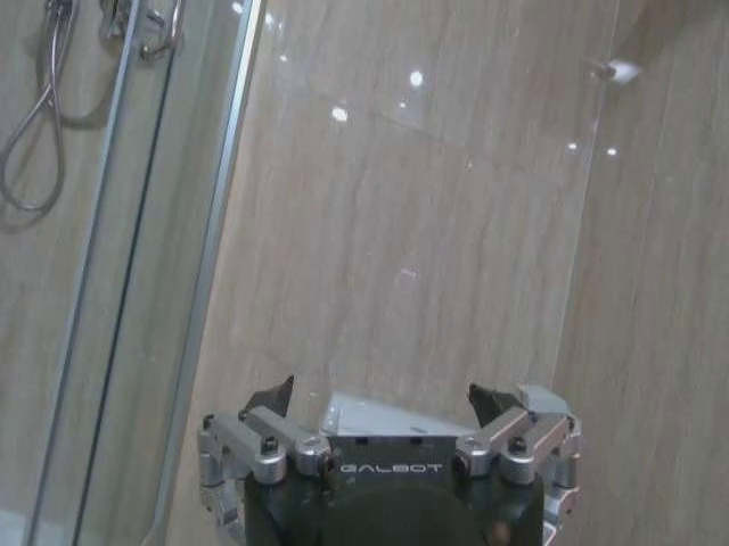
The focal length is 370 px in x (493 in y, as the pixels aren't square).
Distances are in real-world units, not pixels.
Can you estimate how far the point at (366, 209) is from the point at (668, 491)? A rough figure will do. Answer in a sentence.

Measured point to point, the point at (668, 491) and the point at (366, 209) are 83 centimeters apart.

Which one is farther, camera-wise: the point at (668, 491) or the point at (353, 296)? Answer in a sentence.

As for the point at (668, 491) and the point at (353, 296), the farther away is the point at (353, 296).

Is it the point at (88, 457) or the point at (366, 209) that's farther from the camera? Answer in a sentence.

Depth comparison of the point at (88, 457) and the point at (366, 209): the farther is the point at (366, 209).

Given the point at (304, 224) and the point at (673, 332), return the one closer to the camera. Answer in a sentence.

Looking at the point at (304, 224) and the point at (673, 332), the camera sits closer to the point at (673, 332).

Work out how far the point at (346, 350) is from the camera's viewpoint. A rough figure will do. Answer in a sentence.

The distance between the lens and the point at (346, 350) is 103 centimeters.

